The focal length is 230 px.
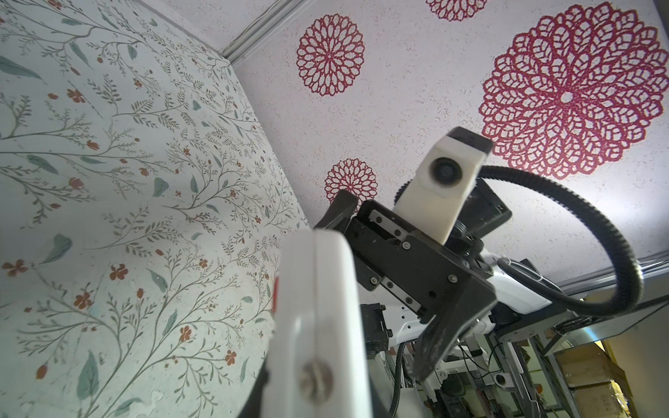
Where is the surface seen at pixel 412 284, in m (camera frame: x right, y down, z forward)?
(0.083, 0.062, 0.199)

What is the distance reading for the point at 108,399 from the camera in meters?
0.194

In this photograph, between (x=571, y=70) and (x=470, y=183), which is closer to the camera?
(x=470, y=183)

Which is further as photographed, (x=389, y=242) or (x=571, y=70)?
(x=571, y=70)

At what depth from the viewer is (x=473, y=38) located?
0.611m

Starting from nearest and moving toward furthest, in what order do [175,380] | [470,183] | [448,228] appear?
[470,183] < [448,228] < [175,380]

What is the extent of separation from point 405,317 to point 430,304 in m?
0.300

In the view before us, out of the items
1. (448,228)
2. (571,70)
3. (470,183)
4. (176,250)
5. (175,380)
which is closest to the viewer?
(470,183)

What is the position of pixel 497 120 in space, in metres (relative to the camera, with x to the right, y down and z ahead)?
(0.493, -0.218, 0.630)

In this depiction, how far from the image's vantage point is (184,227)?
1.087 feet

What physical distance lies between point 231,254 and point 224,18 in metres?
0.624

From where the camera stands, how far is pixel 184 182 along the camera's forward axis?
36.7 centimetres

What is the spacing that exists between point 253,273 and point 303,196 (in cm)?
42.2

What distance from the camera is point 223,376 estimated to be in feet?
0.957

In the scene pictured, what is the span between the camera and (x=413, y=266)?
0.642 ft

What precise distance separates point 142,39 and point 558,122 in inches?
37.25

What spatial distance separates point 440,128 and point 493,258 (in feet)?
1.430

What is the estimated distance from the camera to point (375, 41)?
67.1cm

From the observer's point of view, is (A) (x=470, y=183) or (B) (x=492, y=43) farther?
(B) (x=492, y=43)

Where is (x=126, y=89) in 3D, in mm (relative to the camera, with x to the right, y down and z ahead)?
(-275, -160, 342)

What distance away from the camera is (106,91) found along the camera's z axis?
1.023 ft

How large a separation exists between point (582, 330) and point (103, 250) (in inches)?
35.16

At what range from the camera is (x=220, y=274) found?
1.159 feet
